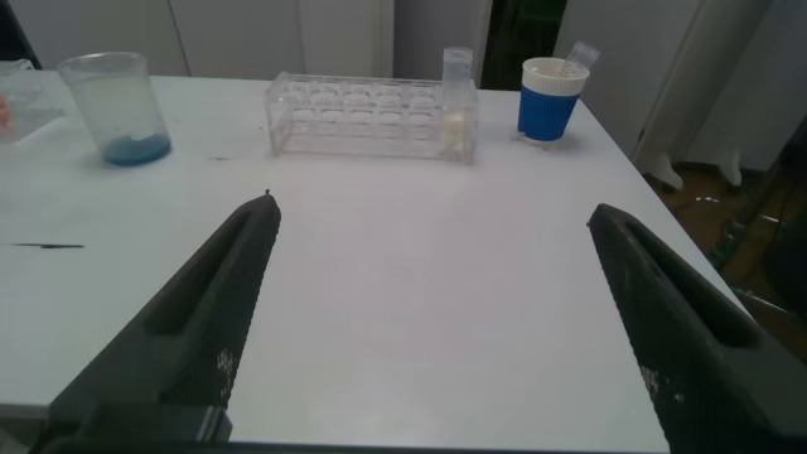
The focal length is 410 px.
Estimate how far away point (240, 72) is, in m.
1.378
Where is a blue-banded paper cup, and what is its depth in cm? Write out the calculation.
Position in the image: (550, 92)
Endpoints: (550, 140), (556, 58)
Span in the image = sqrt((556 - 550)^2 + (140 - 58)^2) = 82 px
True span ≈ 10.2 cm
Depth = focal length * true span / span in the image = 410 * 10.2 / 82 = 51.0 cm
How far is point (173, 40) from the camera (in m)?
1.318
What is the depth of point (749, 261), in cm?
137.8
